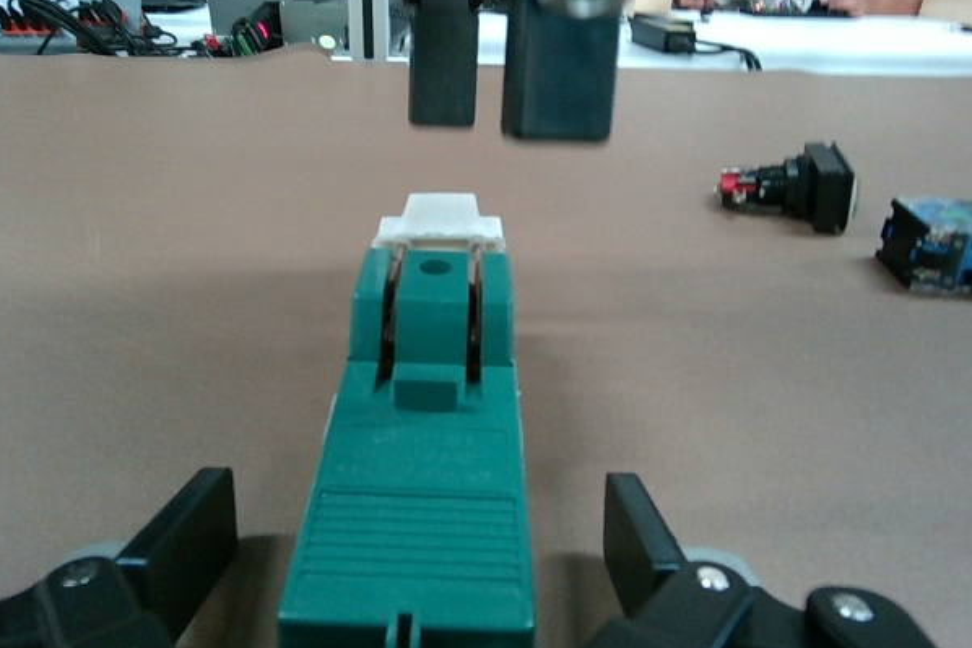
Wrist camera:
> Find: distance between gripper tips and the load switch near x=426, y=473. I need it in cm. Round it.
roughly 4 centimetres
